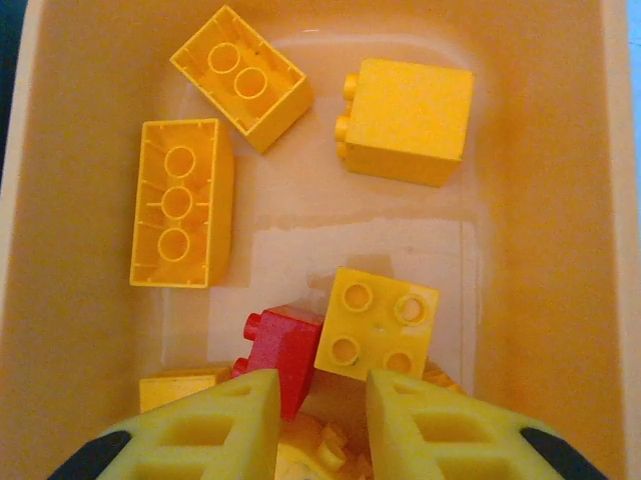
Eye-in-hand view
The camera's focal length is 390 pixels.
I'm curious how wide the yellow brick at (379, 320) is. I need it in cm. Answer in JSON. Answer: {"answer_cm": 3.1}
Calculate the distance from the yellow lego at (402, 129) to the yellow brick at (379, 320). I need it in cm. Answer in JSON. Answer: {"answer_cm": 6.3}
what depth is the yellow lego at (402, 129) at
I need it in cm. Answer in JSON. Answer: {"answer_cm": 13.0}
